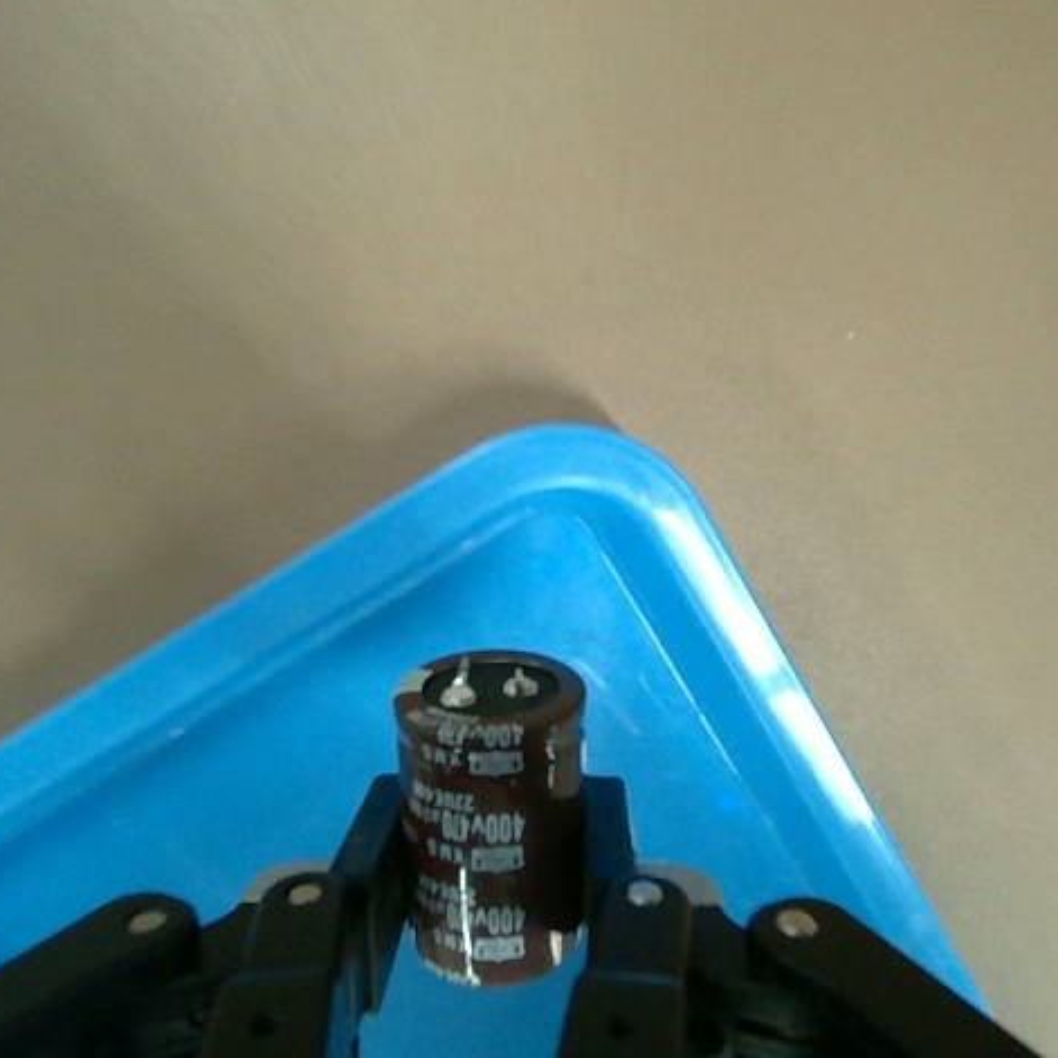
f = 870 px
The dark maroon capacitor @ (490, 719): how wide? [millimetres] Roughly is fine. Answer in a sentence. Answer: The estimated width of the dark maroon capacitor @ (490, 719) is 28 mm.
Would you say the tray @ (216, 760) or the dark maroon capacitor @ (490, 719) is farther from the camera? Answer in a sentence. Answer: Ranking the tray @ (216, 760) and the dark maroon capacitor @ (490, 719) by depth, the farther comes out as the tray.
If you stretched a string from the dark maroon capacitor @ (490, 719) straight to the tray @ (216, 760), how long would it be? [millimetres] Roughly is fine. Reply in plain English. Answer: Straight-line distance, the dark maroon capacitor @ (490, 719) to the tray @ (216, 760): 127 mm.
What's the span of the dark maroon capacitor @ (490, 719) along its longest direction? [millimetres] Roughly is fine. Answer in a sentence. Answer: The object referred to as the dark maroon capacitor @ (490, 719) is roughly 51 mm long.
